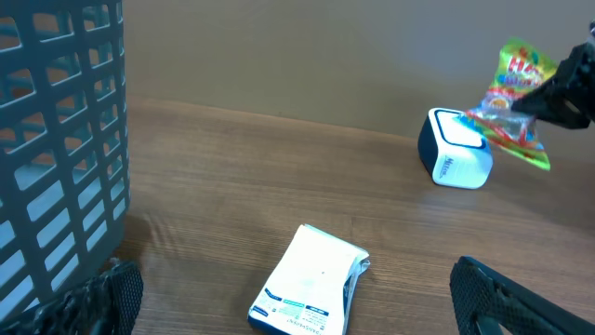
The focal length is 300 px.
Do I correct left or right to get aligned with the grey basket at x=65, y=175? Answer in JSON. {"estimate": "left"}
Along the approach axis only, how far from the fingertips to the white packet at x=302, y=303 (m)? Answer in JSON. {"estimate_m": 0.104}
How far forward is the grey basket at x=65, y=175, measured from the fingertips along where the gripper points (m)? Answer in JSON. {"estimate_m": 0.096}
